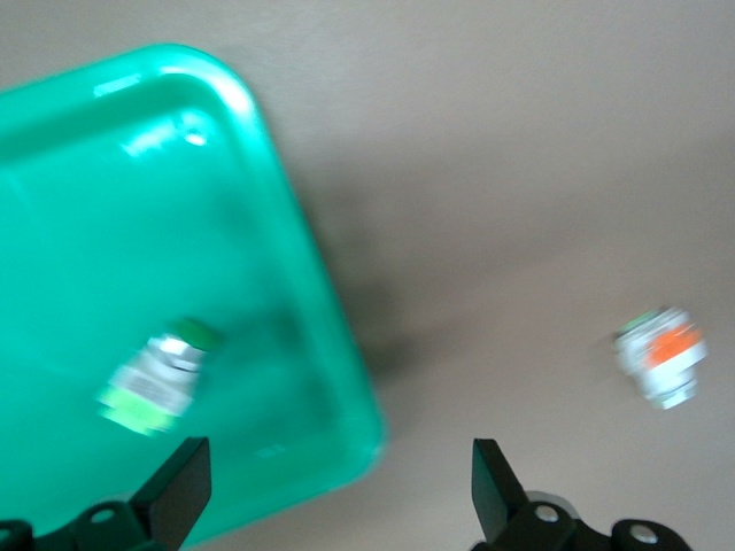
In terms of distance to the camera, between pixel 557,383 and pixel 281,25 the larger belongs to pixel 557,383.
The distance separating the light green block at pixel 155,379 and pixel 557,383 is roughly 27.2cm.
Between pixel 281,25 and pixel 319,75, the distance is 2.9cm.
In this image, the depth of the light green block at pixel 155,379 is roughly 24.5cm.
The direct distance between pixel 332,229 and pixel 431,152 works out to 7.2cm.
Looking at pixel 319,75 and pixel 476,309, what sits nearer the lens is pixel 319,75.
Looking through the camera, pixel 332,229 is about 26.3cm away.
